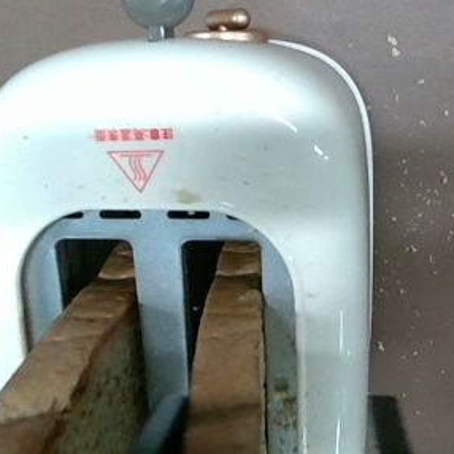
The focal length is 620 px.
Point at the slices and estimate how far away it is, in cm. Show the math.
Position in the image: (227, 411)
Edge pixels: (190, 407), (266, 405)
Apparent span = √((266 - 190)² + (407 - 405)²) = 76 px
True span ≈ 1.8 cm
Distance = focal length × true span / apparent span = 620 × 1.8 / 76 = 14.7 cm
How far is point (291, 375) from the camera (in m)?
0.198
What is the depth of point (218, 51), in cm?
18.9
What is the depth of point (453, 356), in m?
0.363
